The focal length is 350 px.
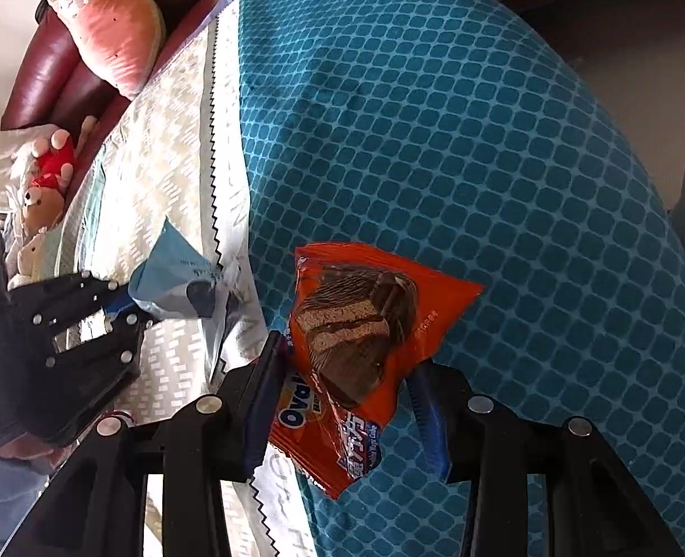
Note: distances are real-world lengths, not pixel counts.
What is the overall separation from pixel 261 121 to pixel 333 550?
291 mm

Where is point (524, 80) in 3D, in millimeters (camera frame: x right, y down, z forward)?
(93, -99, 136)

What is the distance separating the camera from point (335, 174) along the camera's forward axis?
0.624ft

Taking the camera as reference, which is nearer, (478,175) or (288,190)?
(478,175)

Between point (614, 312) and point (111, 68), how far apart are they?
1.040m

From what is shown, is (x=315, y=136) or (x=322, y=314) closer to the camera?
(x=322, y=314)

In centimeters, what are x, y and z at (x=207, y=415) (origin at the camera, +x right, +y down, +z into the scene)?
(-3.1, 3.2, 7.2)

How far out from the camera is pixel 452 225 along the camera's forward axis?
0.150m

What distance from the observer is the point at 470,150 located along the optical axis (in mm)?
149

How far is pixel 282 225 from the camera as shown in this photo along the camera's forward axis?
205mm

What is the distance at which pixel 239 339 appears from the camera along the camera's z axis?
21.3 cm

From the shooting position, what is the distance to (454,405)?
0.079 m

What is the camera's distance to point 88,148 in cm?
82.4

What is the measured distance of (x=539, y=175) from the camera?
13.0 cm

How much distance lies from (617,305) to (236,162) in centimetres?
25.9

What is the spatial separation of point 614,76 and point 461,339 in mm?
747

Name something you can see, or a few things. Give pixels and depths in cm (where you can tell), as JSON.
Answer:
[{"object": "teal patterned tablecloth", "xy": [434, 117], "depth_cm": 16.2}, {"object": "orange snack wrapper", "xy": [355, 335], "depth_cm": 10.0}, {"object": "dark red sofa", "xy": [52, 67]}]

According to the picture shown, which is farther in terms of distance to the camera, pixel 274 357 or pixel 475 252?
pixel 475 252
